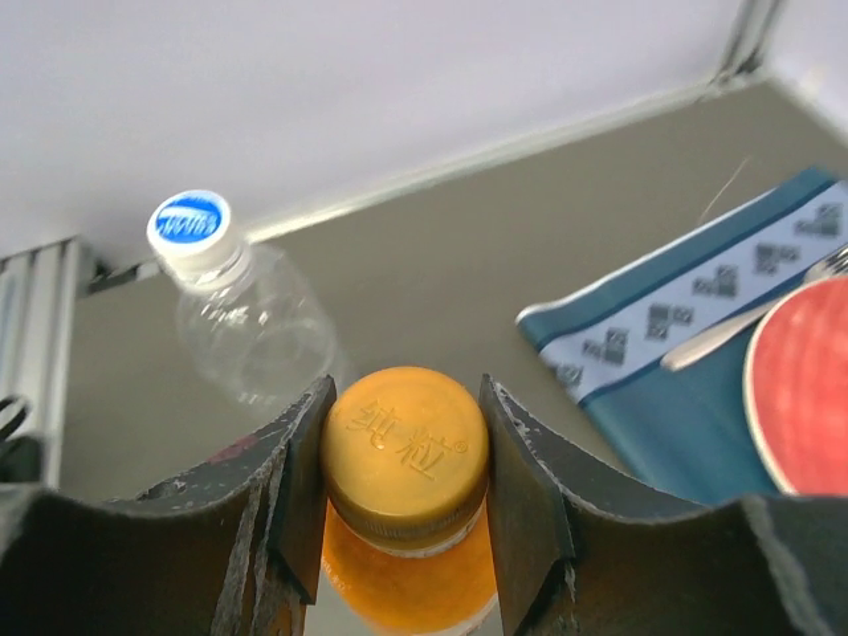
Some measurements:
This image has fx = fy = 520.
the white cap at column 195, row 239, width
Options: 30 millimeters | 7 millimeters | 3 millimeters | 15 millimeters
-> 30 millimeters
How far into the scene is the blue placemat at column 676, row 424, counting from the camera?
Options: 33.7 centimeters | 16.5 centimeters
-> 33.7 centimeters
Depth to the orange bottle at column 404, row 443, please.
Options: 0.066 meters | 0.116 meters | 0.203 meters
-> 0.116 meters
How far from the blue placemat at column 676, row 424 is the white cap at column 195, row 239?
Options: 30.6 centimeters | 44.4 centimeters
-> 30.6 centimeters
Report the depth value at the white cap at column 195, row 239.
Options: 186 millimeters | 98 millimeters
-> 186 millimeters
